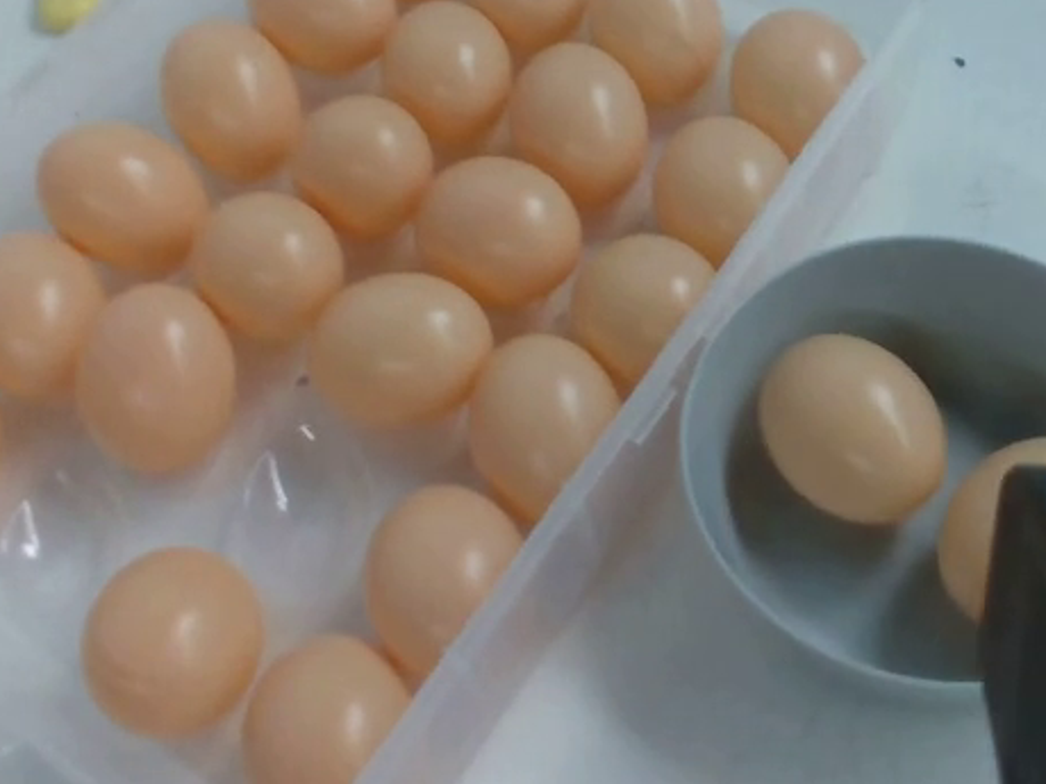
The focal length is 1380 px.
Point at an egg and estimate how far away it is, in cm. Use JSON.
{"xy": [178, 626], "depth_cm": 34.1}
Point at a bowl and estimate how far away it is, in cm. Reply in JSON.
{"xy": [1022, 353], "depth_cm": 37.5}
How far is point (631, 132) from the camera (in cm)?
42.2
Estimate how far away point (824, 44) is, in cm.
42.0
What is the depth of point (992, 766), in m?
0.340
